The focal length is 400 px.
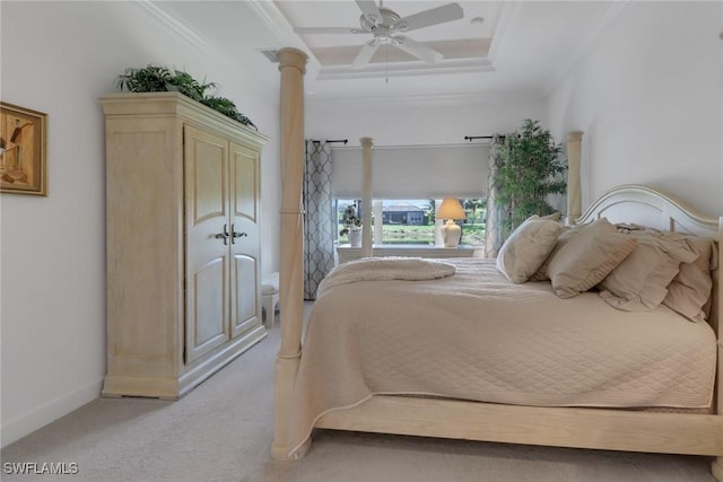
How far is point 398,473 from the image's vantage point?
67.1 inches

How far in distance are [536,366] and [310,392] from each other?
0.97 m

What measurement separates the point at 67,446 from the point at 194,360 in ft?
2.65

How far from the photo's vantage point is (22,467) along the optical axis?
1.75m

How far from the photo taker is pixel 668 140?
7.57 feet

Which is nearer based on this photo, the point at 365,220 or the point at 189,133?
the point at 189,133

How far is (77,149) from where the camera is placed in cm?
232

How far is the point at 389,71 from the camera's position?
14.1 feet

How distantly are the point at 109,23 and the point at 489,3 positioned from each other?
2784mm

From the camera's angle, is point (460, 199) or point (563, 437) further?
point (460, 199)

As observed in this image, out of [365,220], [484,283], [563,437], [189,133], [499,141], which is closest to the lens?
[563,437]

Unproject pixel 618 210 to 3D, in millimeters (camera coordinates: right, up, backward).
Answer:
(1786, 212, -2768)

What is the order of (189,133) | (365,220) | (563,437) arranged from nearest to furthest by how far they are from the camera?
1. (563,437)
2. (189,133)
3. (365,220)

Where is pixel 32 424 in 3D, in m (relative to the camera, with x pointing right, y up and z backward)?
(-1.69, -0.94, -2.04)

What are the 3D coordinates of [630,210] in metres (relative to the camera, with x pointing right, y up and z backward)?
(1.75, 0.20, -2.59)

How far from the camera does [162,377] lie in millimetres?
2451

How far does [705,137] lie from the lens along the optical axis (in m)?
2.01

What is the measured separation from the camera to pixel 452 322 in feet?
5.66

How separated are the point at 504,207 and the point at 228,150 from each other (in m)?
3.19

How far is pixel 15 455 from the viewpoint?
184 centimetres

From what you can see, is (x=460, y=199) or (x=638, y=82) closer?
(x=638, y=82)

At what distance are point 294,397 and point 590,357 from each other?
1254 mm

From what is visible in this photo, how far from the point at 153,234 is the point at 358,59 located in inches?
79.5
